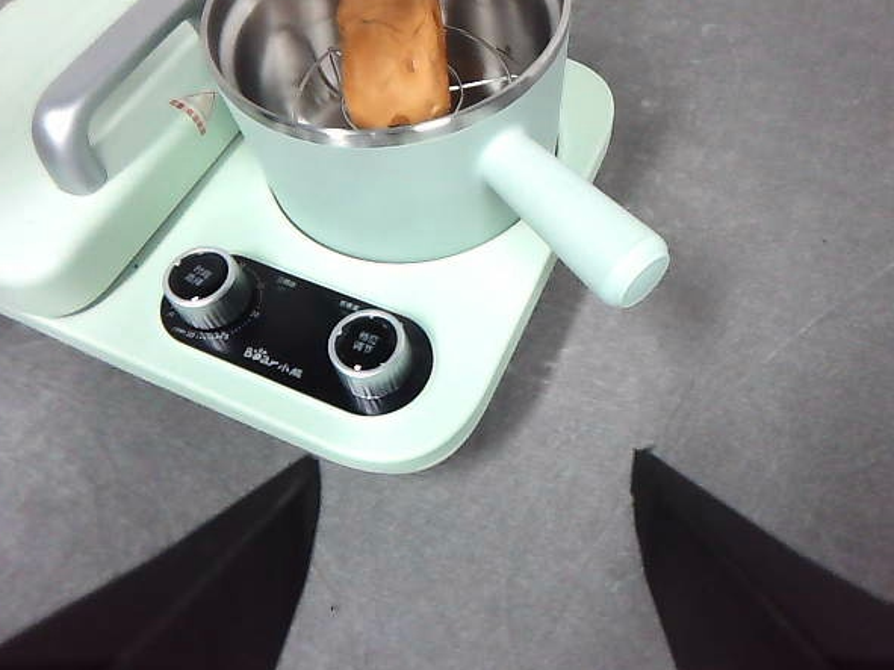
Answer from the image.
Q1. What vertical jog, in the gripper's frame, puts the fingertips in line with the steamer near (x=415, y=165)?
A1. 1.1 in up

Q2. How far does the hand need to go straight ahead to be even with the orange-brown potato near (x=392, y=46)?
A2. 7.8 in

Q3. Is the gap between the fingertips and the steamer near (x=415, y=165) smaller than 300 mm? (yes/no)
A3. yes

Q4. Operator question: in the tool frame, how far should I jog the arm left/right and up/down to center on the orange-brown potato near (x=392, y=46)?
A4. 1.3 in left; 2.9 in up

